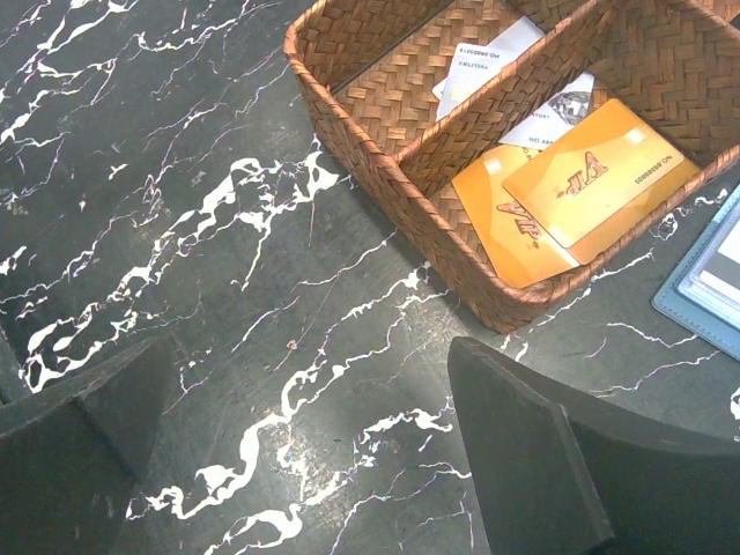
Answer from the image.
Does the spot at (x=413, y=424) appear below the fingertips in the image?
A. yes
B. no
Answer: A
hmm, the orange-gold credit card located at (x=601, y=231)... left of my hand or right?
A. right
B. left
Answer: A
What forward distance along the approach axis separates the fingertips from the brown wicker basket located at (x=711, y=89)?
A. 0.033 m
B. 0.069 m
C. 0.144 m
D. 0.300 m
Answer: C
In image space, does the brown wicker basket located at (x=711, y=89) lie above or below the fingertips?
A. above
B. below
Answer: A
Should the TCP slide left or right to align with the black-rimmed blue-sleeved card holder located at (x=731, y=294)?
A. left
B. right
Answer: B
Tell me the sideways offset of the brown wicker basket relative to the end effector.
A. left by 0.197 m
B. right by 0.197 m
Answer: B
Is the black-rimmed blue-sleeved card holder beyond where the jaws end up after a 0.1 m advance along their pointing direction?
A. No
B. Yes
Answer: A
